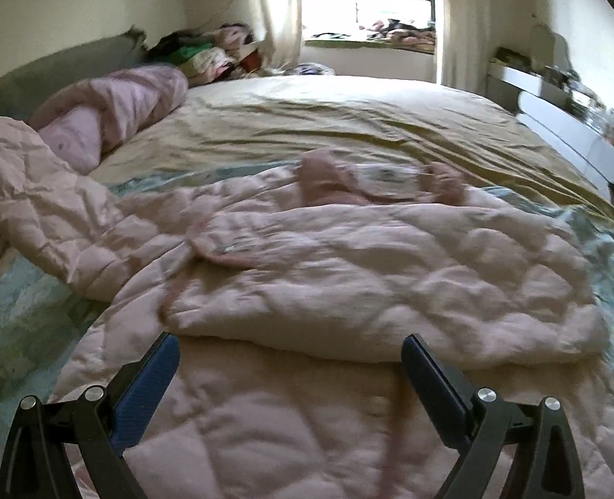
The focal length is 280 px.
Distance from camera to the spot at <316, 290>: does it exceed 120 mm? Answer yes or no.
yes
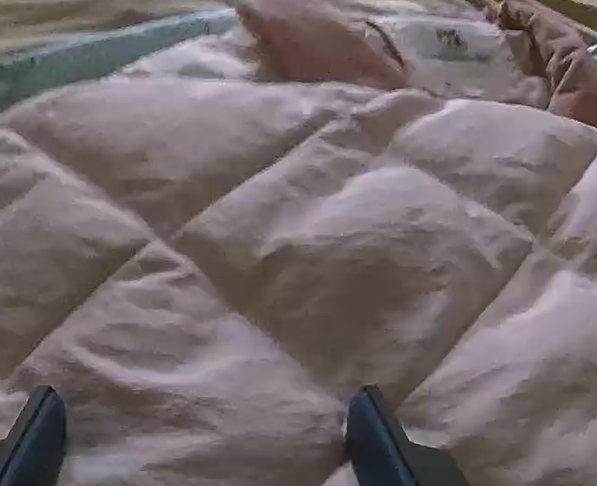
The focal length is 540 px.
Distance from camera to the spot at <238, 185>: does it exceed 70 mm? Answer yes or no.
yes
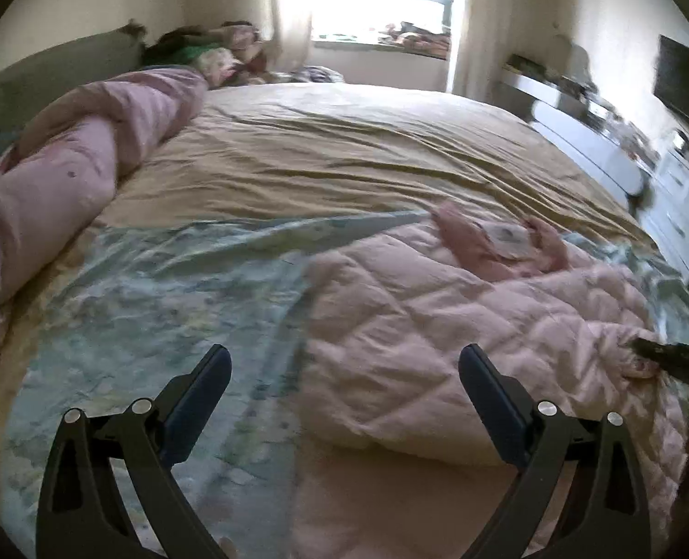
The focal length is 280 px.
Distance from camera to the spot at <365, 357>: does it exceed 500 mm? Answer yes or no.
no
